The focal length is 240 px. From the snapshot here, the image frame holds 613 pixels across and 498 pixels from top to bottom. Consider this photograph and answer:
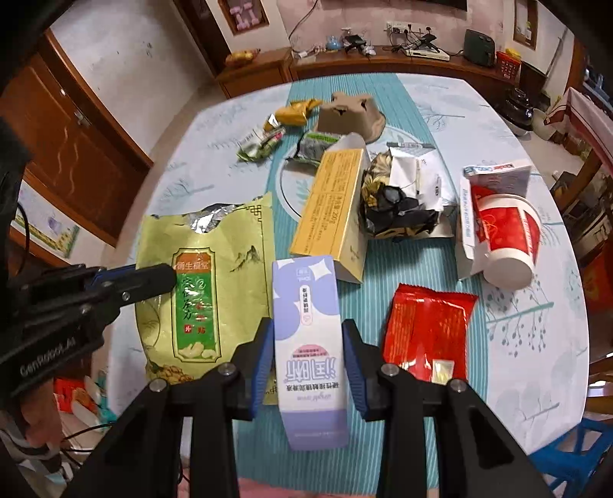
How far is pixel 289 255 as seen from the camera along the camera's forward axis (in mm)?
231

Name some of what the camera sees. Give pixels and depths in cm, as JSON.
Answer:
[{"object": "brown pulp tray", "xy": [351, 114], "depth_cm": 25.0}, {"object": "red packet", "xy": [428, 326], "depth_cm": 15.7}, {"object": "patterned tablecloth", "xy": [440, 114], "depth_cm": 27.2}, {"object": "yellow box", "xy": [331, 202], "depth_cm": 18.1}]

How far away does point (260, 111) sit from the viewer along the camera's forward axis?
367 millimetres

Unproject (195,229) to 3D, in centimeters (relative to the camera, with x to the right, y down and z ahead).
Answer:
(-7.1, -2.2, 13.8)

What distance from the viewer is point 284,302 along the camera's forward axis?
0.119m

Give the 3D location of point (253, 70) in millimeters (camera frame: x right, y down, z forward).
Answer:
(-332, -1196, 1056)

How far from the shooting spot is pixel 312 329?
113mm

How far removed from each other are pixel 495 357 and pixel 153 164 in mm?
2461

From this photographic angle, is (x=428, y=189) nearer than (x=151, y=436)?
No

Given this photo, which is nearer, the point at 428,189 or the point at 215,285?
the point at 215,285

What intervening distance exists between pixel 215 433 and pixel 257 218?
0.389 feet

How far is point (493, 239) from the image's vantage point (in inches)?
5.84

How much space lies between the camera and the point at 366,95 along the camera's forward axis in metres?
0.255

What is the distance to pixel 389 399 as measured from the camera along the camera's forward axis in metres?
0.068

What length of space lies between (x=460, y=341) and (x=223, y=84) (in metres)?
1.727

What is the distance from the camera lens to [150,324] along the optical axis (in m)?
0.124

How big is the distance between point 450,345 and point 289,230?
188 mm

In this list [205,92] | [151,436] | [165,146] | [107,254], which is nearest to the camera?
[151,436]
